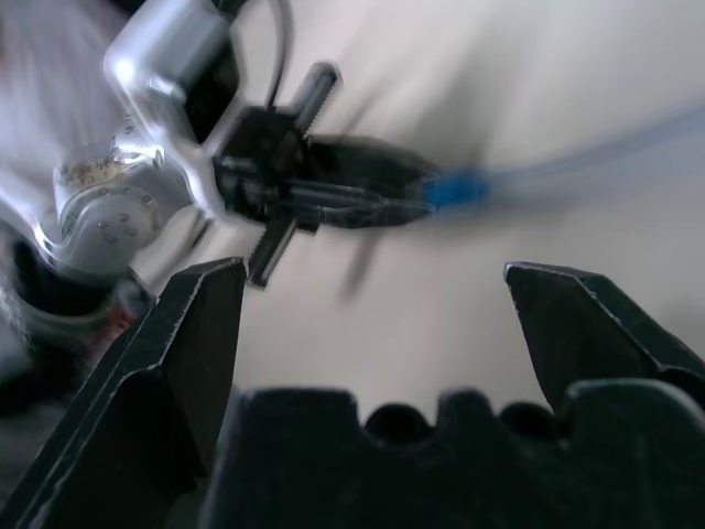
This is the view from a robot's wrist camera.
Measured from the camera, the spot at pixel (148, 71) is 15 centimeters away.
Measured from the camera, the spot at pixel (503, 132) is 21 centimeters away.
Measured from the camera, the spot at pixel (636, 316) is 7 centimeters away.
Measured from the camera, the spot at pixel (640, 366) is 6 centimeters away.
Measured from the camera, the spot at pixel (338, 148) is 20 centimeters away.
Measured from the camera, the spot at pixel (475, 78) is 24 centimeters away.
